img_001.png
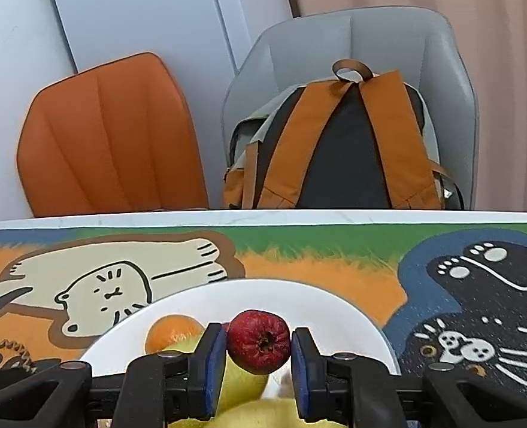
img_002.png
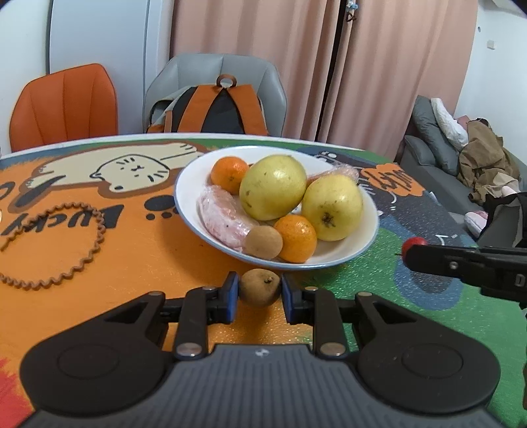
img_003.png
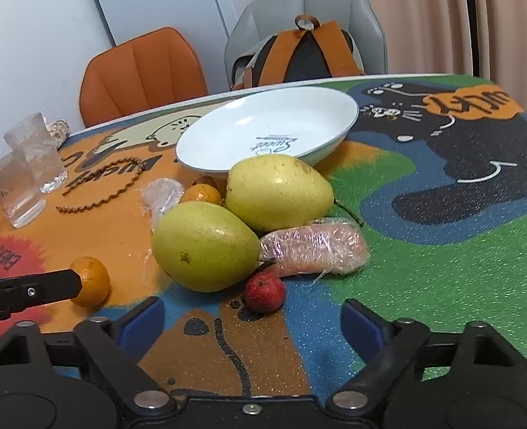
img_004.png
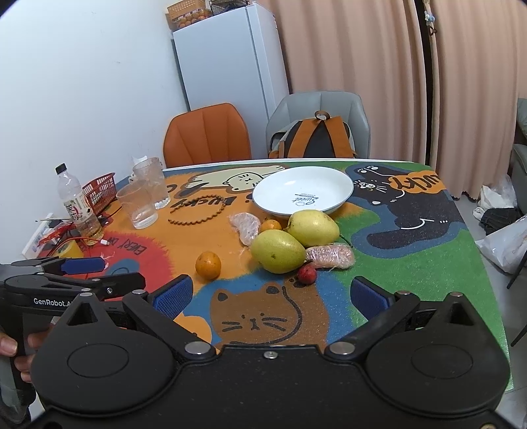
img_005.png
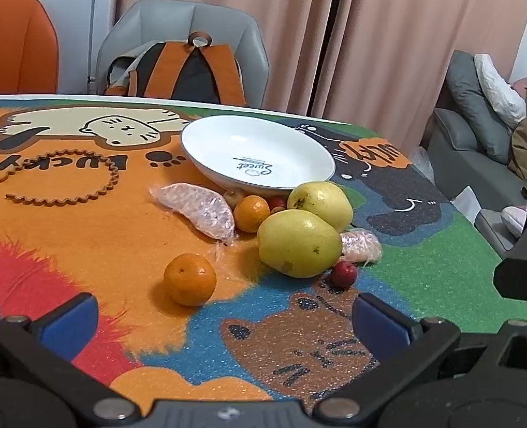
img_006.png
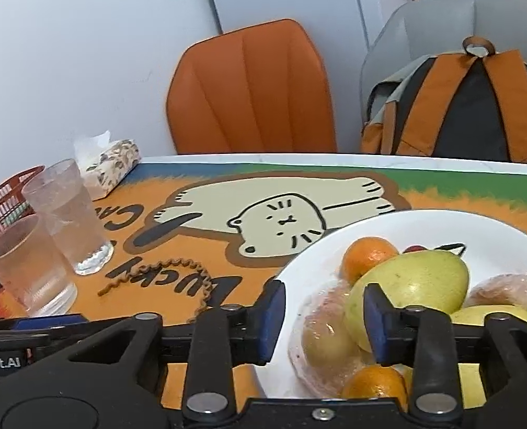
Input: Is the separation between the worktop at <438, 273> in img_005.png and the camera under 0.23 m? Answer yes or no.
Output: No.
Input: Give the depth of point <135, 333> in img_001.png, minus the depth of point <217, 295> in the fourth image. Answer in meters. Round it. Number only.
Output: -0.05
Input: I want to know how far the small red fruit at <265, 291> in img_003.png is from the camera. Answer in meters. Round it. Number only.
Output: 0.21
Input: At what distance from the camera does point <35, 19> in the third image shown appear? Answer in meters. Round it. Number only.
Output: 0.82
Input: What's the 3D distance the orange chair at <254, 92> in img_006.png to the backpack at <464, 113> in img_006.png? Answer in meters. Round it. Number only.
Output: 0.65
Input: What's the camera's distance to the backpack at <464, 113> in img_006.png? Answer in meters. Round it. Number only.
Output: 0.58
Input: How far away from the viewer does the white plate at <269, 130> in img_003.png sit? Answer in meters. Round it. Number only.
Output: 0.42
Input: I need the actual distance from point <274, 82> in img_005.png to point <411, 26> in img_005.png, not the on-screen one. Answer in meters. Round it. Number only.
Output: 0.82
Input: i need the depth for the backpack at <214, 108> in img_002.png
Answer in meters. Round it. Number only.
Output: 0.65
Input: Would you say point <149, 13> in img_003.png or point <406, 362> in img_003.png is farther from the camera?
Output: point <149, 13> in img_003.png
